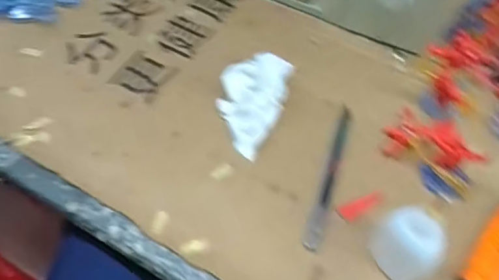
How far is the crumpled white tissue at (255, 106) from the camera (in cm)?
39.8
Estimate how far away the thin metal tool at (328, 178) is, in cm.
37.0
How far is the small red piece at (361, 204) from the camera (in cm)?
35.4
